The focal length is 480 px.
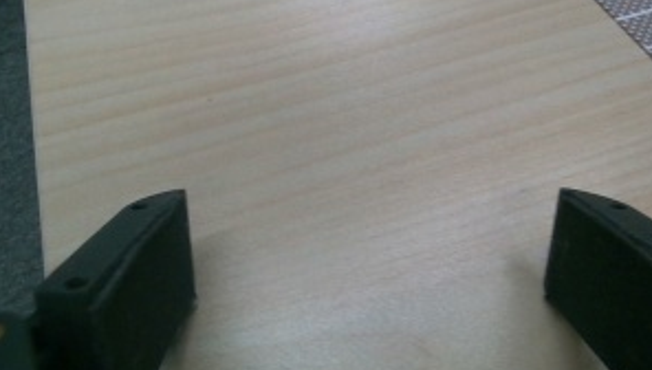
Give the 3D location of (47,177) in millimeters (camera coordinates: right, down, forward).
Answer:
(-69, -2, 117)

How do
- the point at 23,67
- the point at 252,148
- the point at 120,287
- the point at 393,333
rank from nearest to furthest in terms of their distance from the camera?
the point at 120,287, the point at 393,333, the point at 252,148, the point at 23,67

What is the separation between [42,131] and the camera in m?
0.124

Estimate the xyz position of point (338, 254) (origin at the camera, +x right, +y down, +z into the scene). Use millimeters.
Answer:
(3, 15, 107)

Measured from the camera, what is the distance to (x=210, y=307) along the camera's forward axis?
0.331ft

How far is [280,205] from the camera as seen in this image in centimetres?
11.3

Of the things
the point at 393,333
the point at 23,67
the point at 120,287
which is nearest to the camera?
the point at 120,287

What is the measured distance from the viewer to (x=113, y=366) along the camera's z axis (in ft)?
0.208

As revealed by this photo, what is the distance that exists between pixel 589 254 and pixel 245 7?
0.117 meters

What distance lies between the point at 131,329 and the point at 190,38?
0.097 m

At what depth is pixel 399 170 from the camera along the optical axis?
0.386 feet

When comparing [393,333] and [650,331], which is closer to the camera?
[650,331]

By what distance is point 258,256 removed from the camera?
107 mm

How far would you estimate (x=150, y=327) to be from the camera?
0.074 meters

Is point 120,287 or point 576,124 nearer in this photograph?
point 120,287

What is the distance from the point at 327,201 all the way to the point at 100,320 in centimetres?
6.2

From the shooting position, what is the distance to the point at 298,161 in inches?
4.69

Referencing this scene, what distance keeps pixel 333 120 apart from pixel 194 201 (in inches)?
1.61

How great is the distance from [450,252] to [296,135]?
48 millimetres

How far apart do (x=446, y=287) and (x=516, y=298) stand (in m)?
0.015

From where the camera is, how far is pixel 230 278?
0.104 metres

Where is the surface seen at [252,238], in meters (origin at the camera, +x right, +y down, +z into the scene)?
(-0.017, 0.012, 0.109)

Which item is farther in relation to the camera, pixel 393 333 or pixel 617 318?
pixel 393 333
